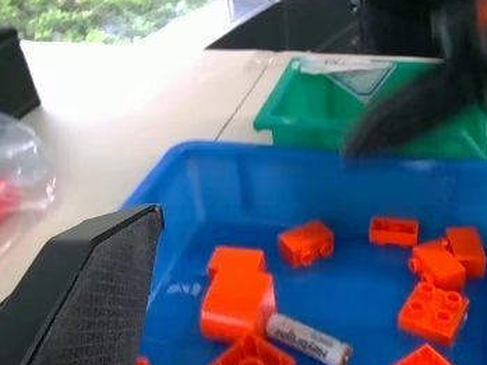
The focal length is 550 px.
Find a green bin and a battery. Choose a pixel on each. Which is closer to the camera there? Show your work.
Green bin: at (309, 106), depth ≈ 44.4 cm
Battery: at (309, 343), depth ≈ 27.7 cm
Compare the depths: 27.7 < 44.4
Closer to the camera: battery
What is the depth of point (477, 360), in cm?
26.4
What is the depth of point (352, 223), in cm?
35.3
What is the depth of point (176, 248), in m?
0.35
